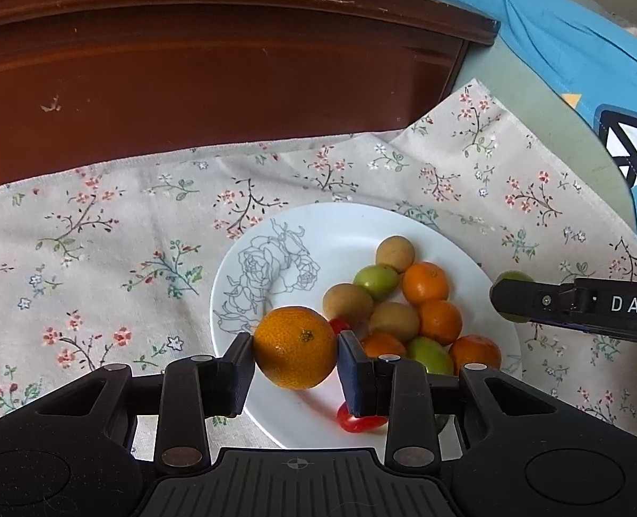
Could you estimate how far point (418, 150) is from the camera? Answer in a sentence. Point (418, 150) is at a depth of 40.5cm.
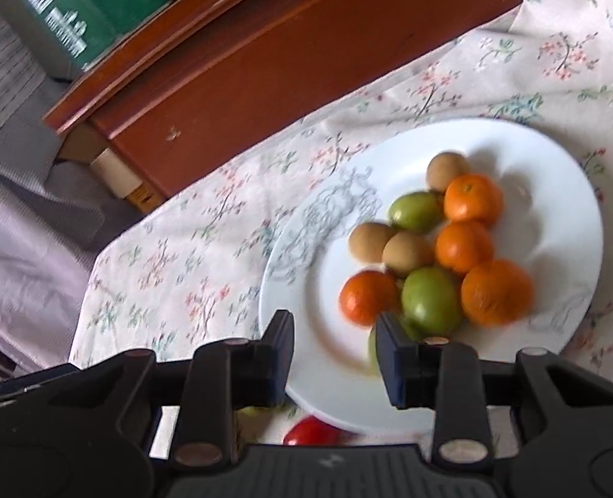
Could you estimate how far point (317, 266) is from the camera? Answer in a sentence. Point (317, 266) is at a depth of 29.2cm.
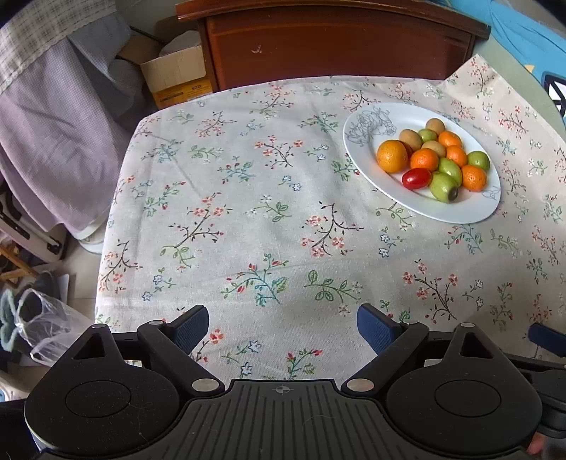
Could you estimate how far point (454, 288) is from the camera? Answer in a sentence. Point (454, 288) is at a depth of 19.5cm.
